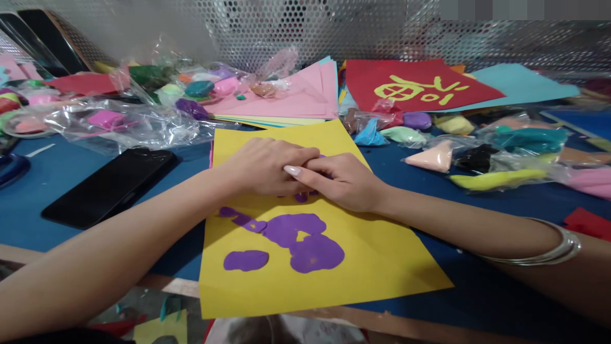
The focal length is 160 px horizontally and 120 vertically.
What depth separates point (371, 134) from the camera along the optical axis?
27.1 centimetres

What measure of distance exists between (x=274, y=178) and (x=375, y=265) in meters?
0.14

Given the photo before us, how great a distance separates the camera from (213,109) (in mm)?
325

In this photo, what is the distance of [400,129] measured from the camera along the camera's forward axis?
0.900 ft

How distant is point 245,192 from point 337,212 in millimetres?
105

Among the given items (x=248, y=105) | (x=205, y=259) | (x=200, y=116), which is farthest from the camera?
(x=248, y=105)

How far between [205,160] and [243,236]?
171 mm

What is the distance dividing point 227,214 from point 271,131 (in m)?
0.19

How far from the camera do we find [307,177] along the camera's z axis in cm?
14.5

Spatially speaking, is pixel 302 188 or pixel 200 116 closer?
pixel 302 188

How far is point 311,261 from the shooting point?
14.8 cm

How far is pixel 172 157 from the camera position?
21.9cm

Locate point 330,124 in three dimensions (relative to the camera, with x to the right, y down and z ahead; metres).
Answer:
(0.040, -0.107, 0.295)

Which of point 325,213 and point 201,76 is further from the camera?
point 201,76

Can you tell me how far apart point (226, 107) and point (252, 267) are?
14.53 inches

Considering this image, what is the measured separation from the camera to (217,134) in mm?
247

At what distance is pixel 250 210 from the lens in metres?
0.18

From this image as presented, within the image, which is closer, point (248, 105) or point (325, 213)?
point (325, 213)

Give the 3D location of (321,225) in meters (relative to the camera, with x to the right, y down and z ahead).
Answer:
(0.016, 0.075, 0.176)

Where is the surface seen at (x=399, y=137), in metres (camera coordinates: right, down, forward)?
(0.140, -0.068, 0.281)

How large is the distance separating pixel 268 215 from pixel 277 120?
23.1 cm

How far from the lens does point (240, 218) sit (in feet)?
0.56

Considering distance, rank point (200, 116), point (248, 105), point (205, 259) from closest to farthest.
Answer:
point (205, 259) < point (200, 116) < point (248, 105)
